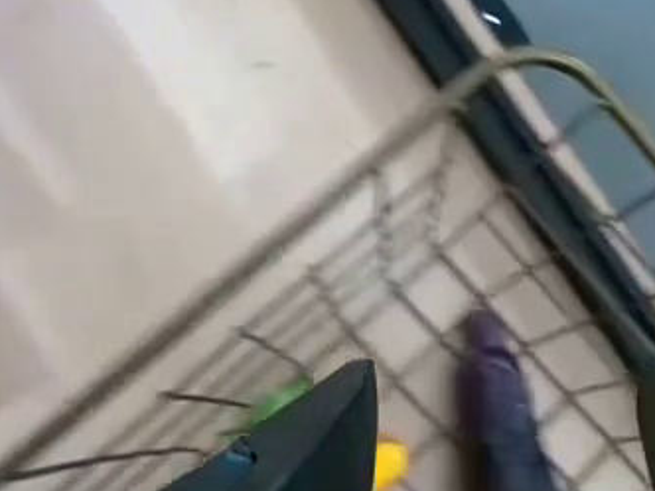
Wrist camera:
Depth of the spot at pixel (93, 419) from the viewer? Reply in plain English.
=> In this image, the depth of the spot at pixel (93, 419) is roughly 263 millimetres.
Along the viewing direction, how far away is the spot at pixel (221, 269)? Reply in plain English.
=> The spot at pixel (221, 269) sits 273 millimetres from the camera.
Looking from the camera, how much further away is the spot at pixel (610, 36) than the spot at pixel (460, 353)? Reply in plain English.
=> How much farther the spot at pixel (610, 36) is than the spot at pixel (460, 353) from the camera: 881 millimetres.
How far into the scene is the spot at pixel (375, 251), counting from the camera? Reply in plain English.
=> The camera sees the spot at pixel (375, 251) at a depth of 274 millimetres.
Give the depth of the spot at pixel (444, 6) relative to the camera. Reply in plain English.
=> The spot at pixel (444, 6) sits 276 millimetres from the camera.
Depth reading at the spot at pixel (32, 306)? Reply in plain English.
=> Looking through the camera, the spot at pixel (32, 306) is about 272 millimetres away.
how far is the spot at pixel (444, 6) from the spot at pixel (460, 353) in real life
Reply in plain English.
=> The segment joining the spot at pixel (460, 353) and the spot at pixel (444, 6) has a length of 149 millimetres.
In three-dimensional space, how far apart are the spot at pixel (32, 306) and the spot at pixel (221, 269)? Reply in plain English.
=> The direct distance between the spot at pixel (32, 306) and the spot at pixel (221, 269) works out to 73 millimetres.
